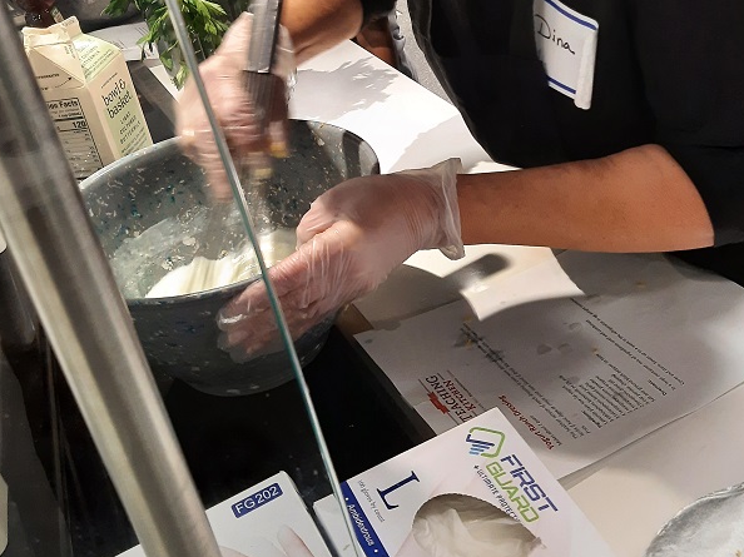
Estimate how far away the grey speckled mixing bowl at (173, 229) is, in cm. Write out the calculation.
Opposite edges: (94, 173), (377, 171)
Actual size: about 21.0 cm
Size in the image = sqrt((377 - 94)^2 + (173 - 171)^2) = 283 px
Focal length: about 940 px
Depth = focal length * actual size / size in the image = 940 * 21.0 / 283 = 69.8 cm
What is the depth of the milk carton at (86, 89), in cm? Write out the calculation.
Opposite edges: (62, 21), (117, 160)
Actual size: about 12.8 cm
Size in the image = sqrt((117 - 62)^2 + (160 - 21)^2) = 149 px
Depth = focal length * actual size / size in the image = 940 * 12.8 / 149 = 80.8 cm
